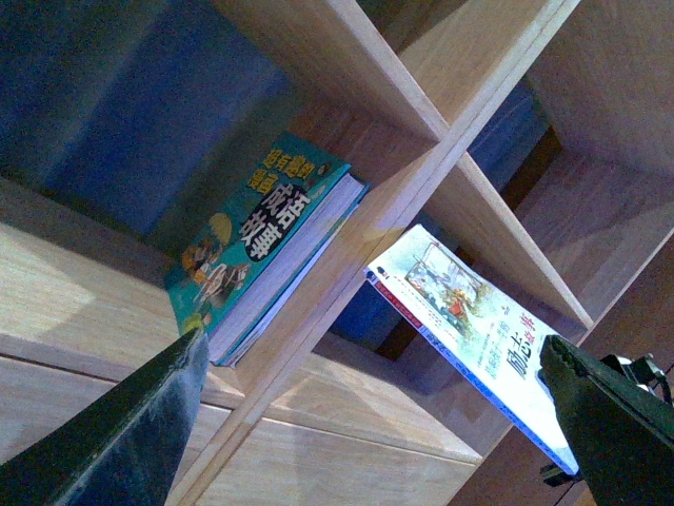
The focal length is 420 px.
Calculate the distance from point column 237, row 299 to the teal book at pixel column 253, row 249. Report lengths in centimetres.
Roughly 5.7 cm
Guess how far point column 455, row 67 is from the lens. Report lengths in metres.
Roughly 0.428 m
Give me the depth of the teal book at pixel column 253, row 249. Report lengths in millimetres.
Roughly 441 mm
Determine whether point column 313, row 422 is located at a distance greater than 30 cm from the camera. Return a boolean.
True
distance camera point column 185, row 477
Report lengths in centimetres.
Roughly 43.4 cm
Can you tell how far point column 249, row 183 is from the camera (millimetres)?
Roughly 525 mm
